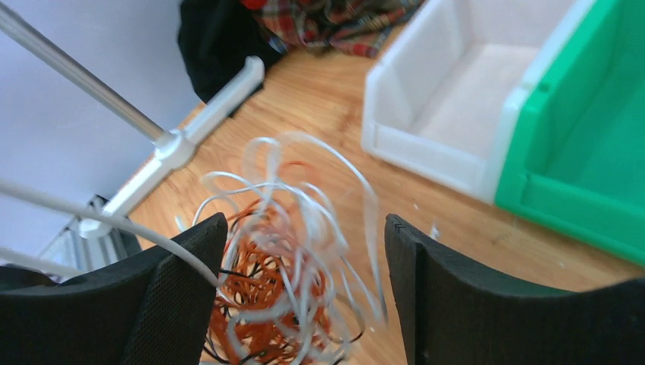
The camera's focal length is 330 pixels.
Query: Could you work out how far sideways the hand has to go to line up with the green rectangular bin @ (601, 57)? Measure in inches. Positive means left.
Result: -7.6
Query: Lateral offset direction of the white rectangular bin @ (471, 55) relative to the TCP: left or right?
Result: right
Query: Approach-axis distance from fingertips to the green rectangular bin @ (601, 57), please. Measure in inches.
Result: 4.8
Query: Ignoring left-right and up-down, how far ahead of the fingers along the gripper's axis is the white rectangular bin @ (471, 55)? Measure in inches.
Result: 9.0
